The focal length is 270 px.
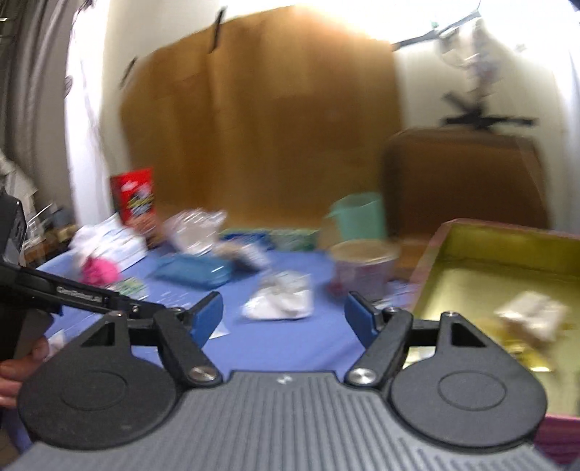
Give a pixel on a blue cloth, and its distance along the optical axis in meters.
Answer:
[290,341], 0.257 meters

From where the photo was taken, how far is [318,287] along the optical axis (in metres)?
0.363

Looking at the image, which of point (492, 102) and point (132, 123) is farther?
point (132, 123)

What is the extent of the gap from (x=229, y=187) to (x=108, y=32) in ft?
2.691

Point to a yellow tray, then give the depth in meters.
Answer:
(508, 275), 0.280 meters

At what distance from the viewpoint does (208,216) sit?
554mm

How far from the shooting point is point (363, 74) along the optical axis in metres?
0.450

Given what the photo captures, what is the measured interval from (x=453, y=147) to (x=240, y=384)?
52.3cm

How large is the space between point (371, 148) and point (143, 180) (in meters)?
0.509

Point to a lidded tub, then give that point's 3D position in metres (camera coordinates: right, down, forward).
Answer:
(363, 268), at (0.094, 0.042, 0.303)

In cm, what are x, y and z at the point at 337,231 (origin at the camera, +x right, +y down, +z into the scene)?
(9.9, -0.2, 47.9)

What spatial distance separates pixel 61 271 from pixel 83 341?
0.593 metres

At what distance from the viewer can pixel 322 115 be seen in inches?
20.01

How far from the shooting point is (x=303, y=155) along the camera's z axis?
1.807ft

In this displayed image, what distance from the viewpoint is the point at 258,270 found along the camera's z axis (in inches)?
17.19

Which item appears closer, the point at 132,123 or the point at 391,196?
the point at 391,196

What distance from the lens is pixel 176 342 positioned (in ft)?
0.226

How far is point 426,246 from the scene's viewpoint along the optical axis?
0.454 m

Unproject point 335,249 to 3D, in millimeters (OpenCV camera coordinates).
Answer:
(70, 22, 350)
